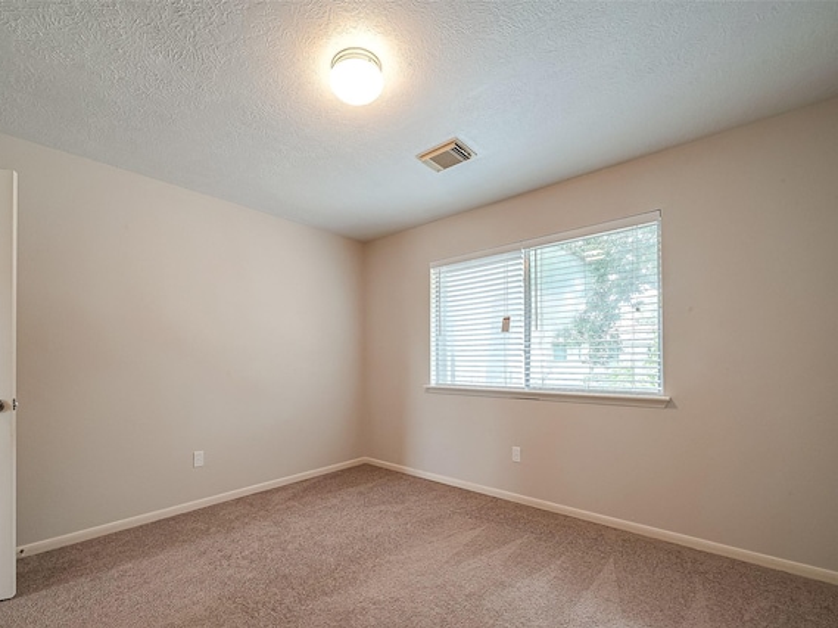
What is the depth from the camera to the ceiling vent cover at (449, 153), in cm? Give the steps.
Opposite edges: (426, 165), (468, 146)
Actual size parallel to the image plane ≈ 31.5 cm
Size in the image = sqrt((468 - 426)^2 + (165 - 146)^2) = 46 px
Focal length ≈ 410 px
Distance from the camera = focal length * actual size / size in the image = 410 * 31.5 / 46 = 280.8 cm
